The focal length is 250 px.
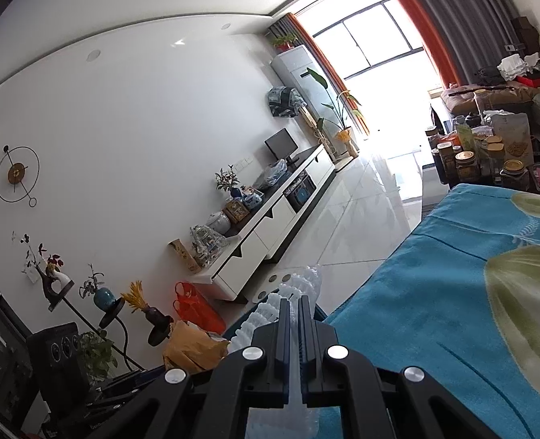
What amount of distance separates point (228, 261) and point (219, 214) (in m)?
0.437

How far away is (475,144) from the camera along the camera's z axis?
26.26 inches

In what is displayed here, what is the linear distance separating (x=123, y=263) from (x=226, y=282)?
742mm

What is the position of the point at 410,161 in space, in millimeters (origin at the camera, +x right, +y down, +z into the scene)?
(1332, -594, 2063)

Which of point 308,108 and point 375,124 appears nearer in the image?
point 308,108

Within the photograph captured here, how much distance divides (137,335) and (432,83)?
4287mm

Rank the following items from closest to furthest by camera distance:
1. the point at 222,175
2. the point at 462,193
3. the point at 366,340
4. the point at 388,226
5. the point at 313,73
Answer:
the point at 366,340 → the point at 462,193 → the point at 388,226 → the point at 222,175 → the point at 313,73

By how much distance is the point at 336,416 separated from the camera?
0.457 ft

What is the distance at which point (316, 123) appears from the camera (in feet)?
9.642

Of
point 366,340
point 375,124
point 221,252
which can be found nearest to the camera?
point 366,340

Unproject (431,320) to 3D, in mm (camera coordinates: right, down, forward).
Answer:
(135, 82, 162)

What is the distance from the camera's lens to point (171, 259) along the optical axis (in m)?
1.701

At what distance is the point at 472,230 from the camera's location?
20.2 cm

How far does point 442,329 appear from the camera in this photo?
0.148 metres

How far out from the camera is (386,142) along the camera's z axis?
9.316 ft

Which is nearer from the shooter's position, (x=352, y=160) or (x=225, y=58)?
(x=225, y=58)

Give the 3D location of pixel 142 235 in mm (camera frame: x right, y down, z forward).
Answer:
(-914, 94, 1596)

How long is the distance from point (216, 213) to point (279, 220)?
506mm

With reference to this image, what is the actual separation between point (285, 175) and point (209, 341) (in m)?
2.231

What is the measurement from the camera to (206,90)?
2.206 m

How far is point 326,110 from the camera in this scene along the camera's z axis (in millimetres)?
2935

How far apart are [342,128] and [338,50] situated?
1338 millimetres

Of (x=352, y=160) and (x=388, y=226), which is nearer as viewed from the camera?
(x=388, y=226)
